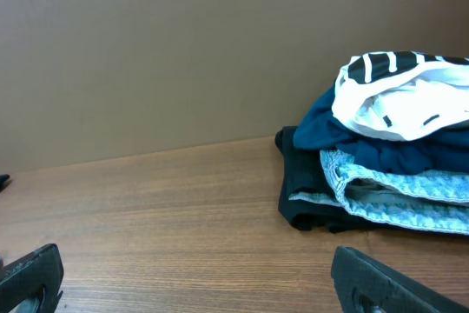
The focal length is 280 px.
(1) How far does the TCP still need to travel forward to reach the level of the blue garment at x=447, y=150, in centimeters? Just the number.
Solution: 21.4
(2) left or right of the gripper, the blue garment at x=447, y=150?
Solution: right
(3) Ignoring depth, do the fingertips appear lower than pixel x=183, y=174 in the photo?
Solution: yes
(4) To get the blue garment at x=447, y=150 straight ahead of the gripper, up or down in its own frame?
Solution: down
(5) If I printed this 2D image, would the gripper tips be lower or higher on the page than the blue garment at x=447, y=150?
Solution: lower
